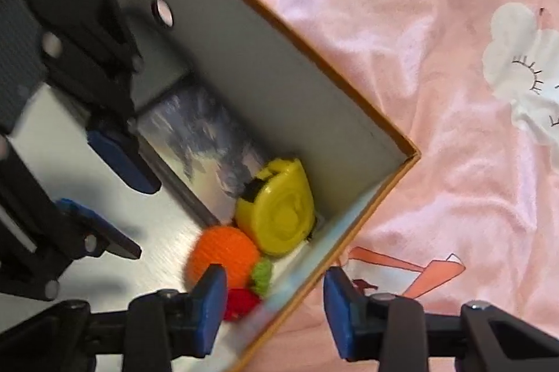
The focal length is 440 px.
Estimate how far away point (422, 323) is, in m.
0.081
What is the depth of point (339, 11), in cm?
33.9
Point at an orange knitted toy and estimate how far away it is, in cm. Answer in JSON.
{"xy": [220, 244], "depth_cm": 23.9}
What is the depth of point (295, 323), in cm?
24.8
